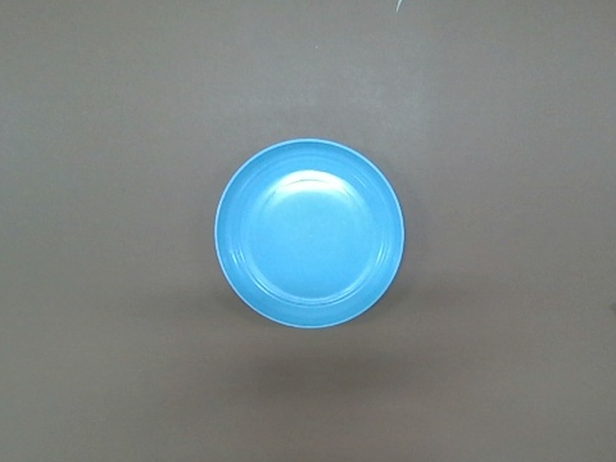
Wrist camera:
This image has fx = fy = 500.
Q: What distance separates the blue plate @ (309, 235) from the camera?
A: 0.537 m
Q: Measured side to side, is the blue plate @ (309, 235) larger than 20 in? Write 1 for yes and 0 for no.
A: 0
